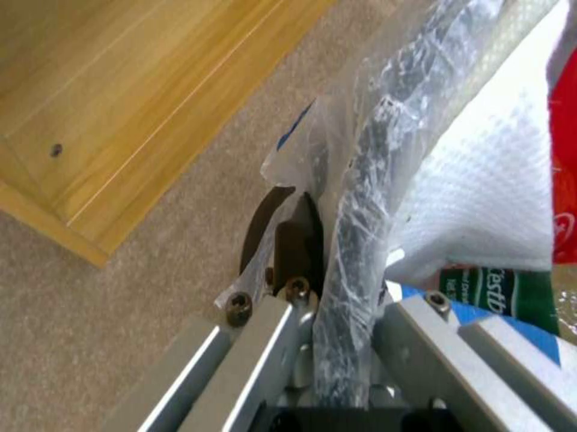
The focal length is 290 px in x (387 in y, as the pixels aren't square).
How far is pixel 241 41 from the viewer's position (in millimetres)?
379

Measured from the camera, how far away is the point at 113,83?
34.9cm

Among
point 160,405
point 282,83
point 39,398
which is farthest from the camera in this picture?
point 282,83

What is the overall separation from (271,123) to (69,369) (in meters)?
0.346

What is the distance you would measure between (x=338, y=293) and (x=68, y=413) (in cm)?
37.5

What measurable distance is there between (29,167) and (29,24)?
16.0cm

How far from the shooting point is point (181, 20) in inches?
15.07

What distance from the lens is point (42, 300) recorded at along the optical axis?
1.160 ft

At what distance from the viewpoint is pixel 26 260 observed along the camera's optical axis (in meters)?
0.365

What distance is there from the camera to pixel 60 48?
1.183ft

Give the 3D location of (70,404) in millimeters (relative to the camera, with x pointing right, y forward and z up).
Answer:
(-241, 325, -156)

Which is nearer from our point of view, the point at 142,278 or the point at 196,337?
the point at 196,337

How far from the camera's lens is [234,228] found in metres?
0.393

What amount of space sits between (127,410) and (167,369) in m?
0.011

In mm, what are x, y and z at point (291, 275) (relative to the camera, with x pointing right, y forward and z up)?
(2, 112, -16)

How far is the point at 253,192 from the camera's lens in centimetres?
40.9

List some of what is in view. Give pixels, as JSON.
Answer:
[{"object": "green-labelled bottle", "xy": [499, 294]}]

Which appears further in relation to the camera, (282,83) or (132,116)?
(282,83)
